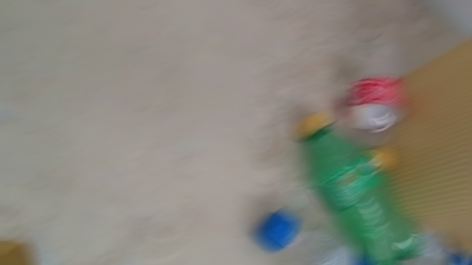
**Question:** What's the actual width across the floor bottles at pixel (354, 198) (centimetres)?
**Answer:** 6.1 centimetres

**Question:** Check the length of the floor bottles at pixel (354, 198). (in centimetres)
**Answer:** 15.7 centimetres

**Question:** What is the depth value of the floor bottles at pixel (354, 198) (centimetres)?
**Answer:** 41.1 centimetres

